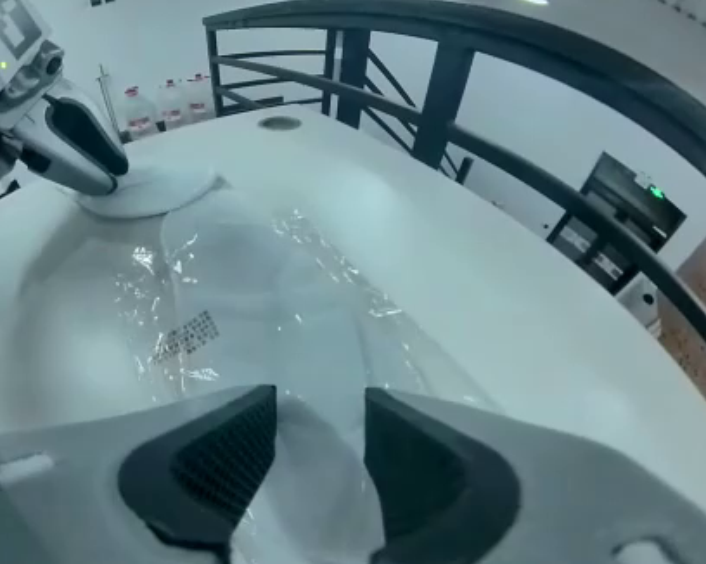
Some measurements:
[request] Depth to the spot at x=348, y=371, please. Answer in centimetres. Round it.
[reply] It's roughly 14 centimetres from the lens.
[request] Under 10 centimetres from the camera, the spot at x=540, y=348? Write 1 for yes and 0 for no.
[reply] 0
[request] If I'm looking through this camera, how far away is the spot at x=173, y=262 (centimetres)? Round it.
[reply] 16 centimetres from the camera.
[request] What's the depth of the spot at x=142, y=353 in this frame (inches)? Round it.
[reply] I'd say 5 inches.
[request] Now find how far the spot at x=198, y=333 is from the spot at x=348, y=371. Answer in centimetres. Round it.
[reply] They're about 9 centimetres apart.
